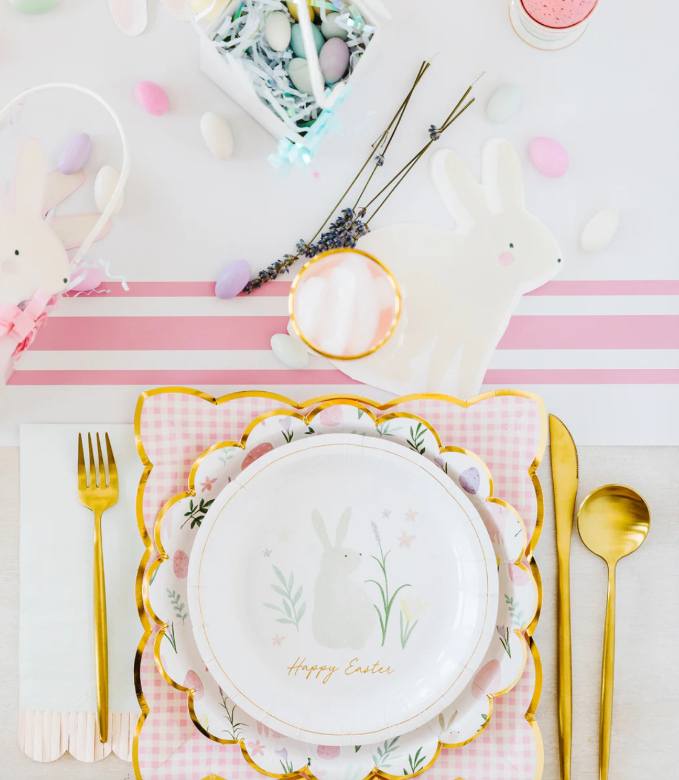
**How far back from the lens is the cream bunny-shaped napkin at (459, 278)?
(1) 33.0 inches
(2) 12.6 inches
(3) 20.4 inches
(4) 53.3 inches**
3

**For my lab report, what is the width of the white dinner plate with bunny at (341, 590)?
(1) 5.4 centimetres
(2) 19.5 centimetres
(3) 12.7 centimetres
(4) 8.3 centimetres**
2

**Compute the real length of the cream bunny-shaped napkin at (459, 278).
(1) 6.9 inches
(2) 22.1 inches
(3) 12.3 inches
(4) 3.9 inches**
1

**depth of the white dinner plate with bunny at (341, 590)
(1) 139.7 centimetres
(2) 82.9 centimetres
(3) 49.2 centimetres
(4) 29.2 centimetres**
3

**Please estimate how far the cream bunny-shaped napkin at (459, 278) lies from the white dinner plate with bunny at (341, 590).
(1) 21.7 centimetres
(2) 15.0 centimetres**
1

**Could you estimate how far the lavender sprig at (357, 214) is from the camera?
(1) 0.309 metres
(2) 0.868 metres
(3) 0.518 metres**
3

